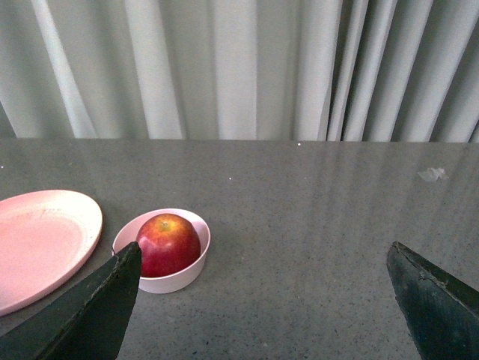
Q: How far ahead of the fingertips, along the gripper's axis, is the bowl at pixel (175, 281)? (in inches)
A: 6.5 inches.
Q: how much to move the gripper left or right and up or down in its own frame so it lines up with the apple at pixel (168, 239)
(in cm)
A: 8.9 centimetres left, 15.3 centimetres down.
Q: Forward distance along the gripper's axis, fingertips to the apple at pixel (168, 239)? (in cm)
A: 18.3 centimetres.
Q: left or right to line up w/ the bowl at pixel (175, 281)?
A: Left.
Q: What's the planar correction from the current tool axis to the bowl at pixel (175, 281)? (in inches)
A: 3.3 inches left, 7.9 inches down.
